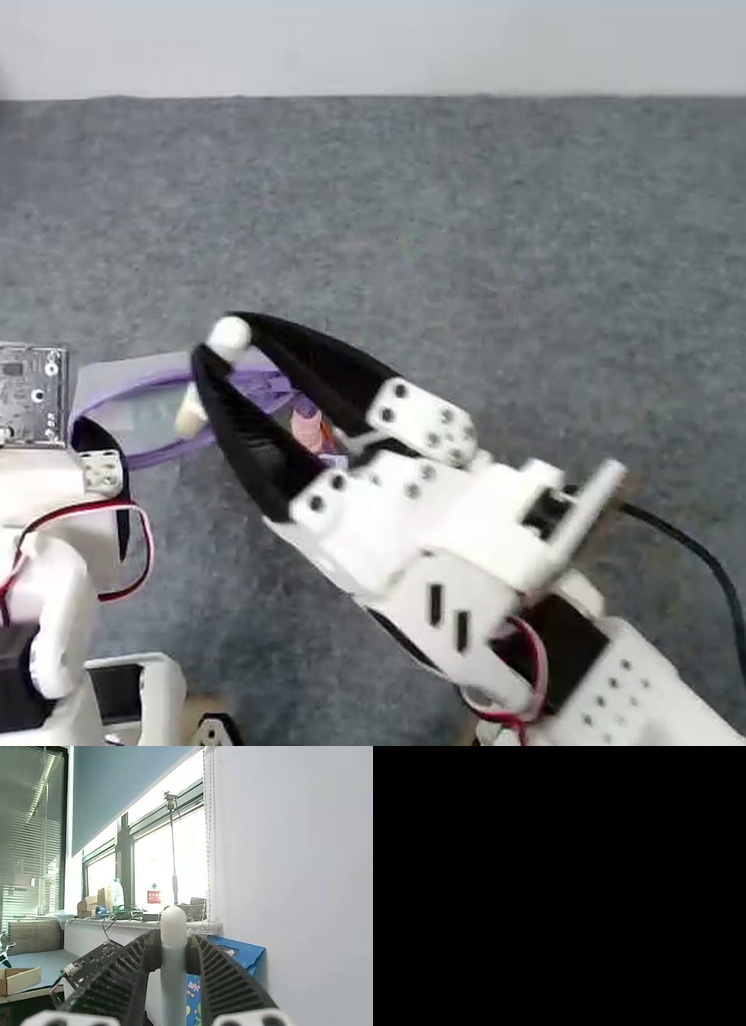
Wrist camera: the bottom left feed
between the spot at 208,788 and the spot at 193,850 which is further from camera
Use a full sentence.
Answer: Measured from the camera, the farther of the spot at 208,788 and the spot at 193,850 is the spot at 193,850.
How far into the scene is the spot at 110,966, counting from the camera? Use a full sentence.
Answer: The distance from the camera to the spot at 110,966 is 98 mm.
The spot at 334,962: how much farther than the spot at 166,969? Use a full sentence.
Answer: Depth-wise, the spot at 334,962 exceeds the spot at 166,969 by 347 mm.
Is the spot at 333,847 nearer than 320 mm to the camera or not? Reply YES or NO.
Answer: NO
